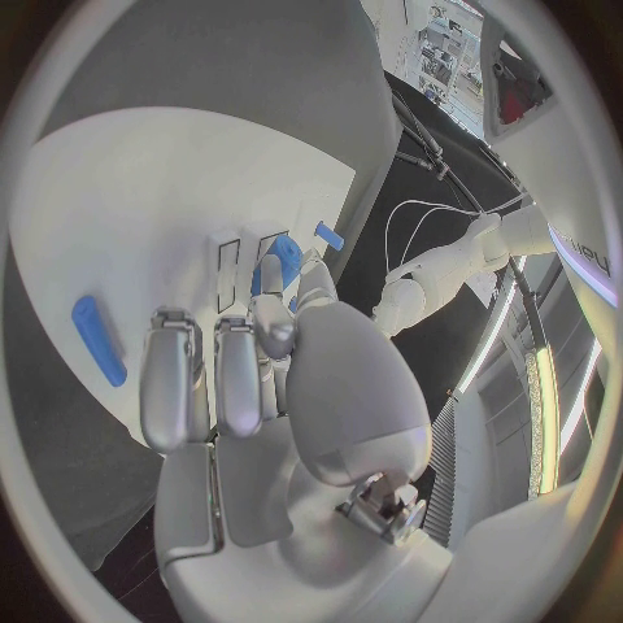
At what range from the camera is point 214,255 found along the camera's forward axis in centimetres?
10.9

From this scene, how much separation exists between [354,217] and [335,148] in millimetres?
311

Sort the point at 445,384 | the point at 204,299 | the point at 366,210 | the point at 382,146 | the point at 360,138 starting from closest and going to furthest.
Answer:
the point at 204,299 → the point at 360,138 → the point at 382,146 → the point at 366,210 → the point at 445,384

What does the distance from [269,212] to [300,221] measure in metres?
0.061

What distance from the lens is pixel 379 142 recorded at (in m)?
0.298

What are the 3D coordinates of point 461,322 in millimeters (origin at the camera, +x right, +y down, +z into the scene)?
(966, 59, 833)

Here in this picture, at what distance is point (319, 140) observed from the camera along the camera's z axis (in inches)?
5.82

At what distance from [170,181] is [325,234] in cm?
19.6

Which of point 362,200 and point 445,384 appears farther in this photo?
point 445,384

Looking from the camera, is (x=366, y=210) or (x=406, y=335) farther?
(x=406, y=335)

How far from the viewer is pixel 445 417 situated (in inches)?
55.18

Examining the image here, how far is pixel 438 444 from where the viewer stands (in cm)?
118.1

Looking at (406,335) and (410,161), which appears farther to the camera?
(406,335)

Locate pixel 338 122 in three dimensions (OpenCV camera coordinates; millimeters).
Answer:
(37, -170, 153)

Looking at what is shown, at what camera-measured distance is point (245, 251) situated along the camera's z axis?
0.430 feet

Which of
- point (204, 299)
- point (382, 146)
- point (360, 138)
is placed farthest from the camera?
point (382, 146)

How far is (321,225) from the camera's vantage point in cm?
23.4

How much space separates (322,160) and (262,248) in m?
0.114

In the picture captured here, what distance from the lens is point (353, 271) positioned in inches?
31.49

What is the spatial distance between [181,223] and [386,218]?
0.756 metres

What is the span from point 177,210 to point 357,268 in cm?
78.3

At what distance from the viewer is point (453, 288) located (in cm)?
31.8

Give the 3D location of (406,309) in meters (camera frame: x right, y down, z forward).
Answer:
(0.209, -0.002, 0.327)
